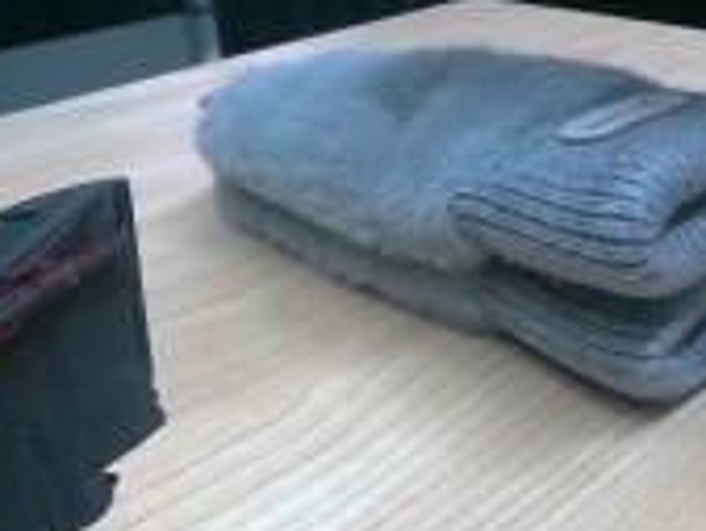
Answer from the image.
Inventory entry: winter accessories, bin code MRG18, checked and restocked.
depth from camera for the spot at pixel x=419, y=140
24.9 cm

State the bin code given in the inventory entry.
MRG18

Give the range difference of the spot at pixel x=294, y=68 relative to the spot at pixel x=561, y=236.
11.8 cm

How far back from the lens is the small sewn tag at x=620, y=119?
21.1 cm

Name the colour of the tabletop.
Light wood, pale beige

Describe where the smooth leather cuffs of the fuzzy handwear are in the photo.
On the right, but they're ribbed knit, not leather

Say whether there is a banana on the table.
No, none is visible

